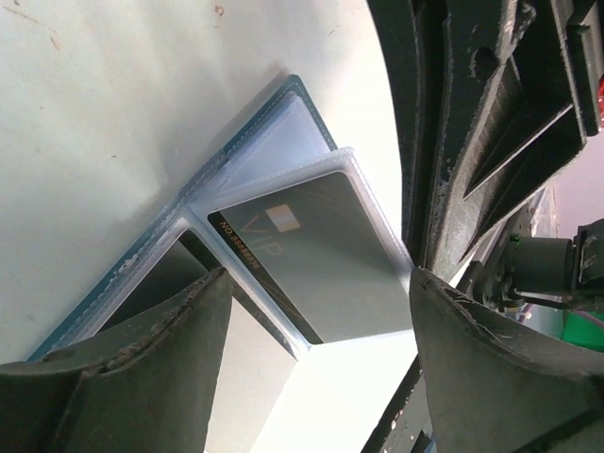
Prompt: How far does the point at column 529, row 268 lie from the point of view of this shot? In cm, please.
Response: It's 41.3 cm away.

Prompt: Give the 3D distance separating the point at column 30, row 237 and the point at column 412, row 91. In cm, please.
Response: ~12.6 cm

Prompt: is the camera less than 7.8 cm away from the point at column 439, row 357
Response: nope

